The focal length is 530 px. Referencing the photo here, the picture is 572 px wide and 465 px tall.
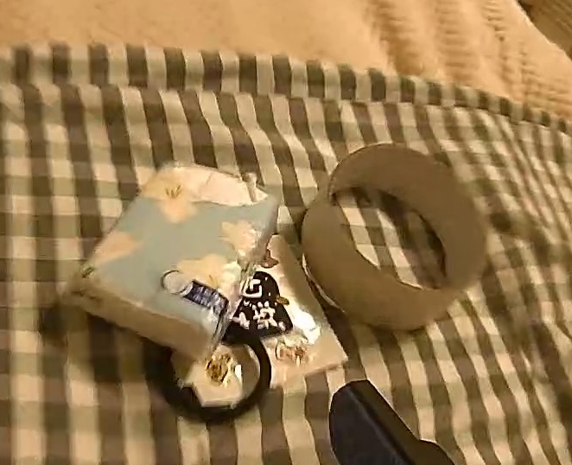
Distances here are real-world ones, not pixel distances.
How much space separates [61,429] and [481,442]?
0.518 ft

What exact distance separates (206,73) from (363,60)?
112 mm

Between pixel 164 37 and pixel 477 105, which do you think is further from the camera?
pixel 477 105

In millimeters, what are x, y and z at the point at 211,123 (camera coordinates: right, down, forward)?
(-32, -49, 233)

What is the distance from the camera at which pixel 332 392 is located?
185 mm

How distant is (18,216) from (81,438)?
91 mm

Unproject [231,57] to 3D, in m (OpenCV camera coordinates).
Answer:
(-0.023, -0.085, 0.251)

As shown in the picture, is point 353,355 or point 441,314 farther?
point 441,314

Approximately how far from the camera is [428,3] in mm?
366

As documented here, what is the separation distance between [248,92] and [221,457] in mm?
169

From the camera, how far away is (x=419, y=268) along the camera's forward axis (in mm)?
241

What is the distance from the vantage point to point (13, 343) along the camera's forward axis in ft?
0.519

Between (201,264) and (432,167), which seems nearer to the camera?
(201,264)

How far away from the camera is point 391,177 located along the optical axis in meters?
0.251

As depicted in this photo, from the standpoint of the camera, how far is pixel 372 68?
0.924 ft

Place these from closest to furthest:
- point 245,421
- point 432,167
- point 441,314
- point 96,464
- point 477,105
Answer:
1. point 96,464
2. point 245,421
3. point 441,314
4. point 432,167
5. point 477,105

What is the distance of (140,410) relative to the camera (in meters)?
0.162

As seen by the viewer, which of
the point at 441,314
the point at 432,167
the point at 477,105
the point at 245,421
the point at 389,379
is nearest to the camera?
the point at 245,421

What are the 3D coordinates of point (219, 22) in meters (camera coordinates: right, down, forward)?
(-0.032, -0.116, 0.280)

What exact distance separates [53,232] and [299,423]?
11.5 cm

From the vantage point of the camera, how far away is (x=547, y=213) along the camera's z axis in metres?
0.272

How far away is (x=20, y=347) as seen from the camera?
158 millimetres

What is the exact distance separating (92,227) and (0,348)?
0.060 meters
